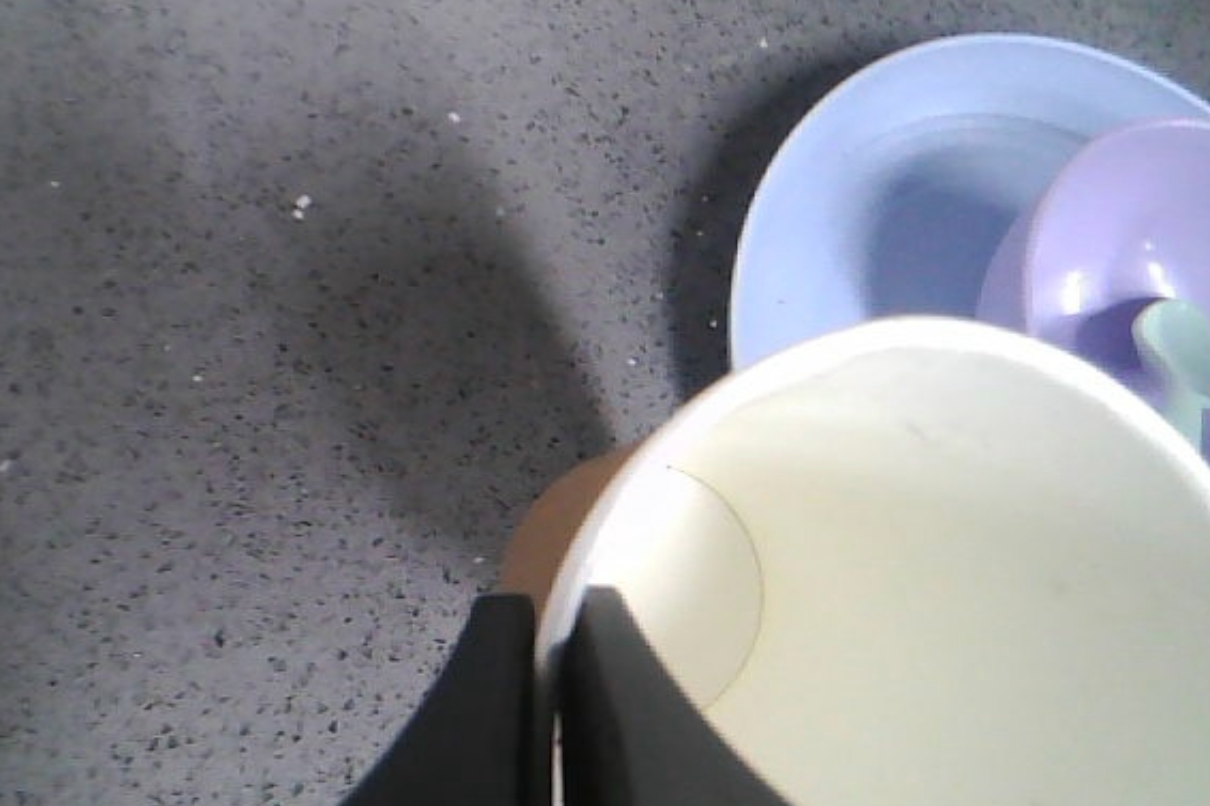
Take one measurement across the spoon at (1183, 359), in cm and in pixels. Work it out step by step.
True size ≈ 3.7 cm
Opposite edges: (1159, 299), (1205, 412)
Apparent size = √((1205 − 1159)² + (412 − 299)²) = 122 px
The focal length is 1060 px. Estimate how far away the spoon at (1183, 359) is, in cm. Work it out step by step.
Distance = focal length × true size / apparent size = 1060 × 3.7 / 122 = 32.1 cm
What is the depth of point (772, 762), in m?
0.177
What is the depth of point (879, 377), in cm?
13.0
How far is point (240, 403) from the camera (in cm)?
28.0
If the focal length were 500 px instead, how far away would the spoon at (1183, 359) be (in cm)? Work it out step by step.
Distance = focal length × true size / apparent size = 500 × 3.7 / 122 = 15.2 cm
